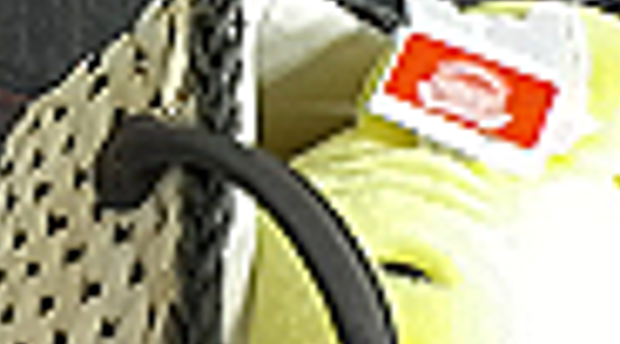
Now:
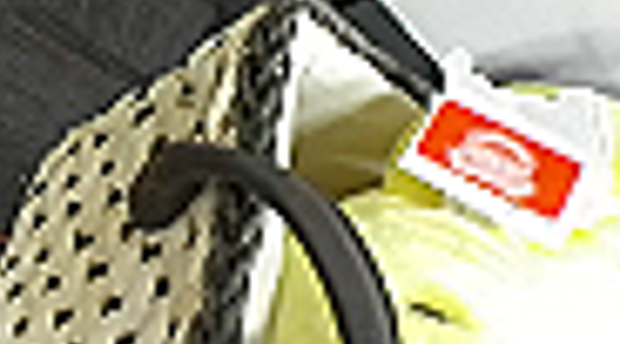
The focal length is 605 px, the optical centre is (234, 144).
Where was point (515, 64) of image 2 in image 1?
out of view
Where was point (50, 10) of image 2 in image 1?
out of view
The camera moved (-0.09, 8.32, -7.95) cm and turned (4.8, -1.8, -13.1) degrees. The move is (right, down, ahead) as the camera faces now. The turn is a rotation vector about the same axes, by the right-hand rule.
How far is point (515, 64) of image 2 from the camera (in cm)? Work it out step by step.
In image 1: out of view, so can't triangulate
Depth by eye ~ 172.3 cm
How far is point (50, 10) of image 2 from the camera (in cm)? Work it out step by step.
In image 1: out of view, so can't triangulate
Depth by eye ~ 93.4 cm
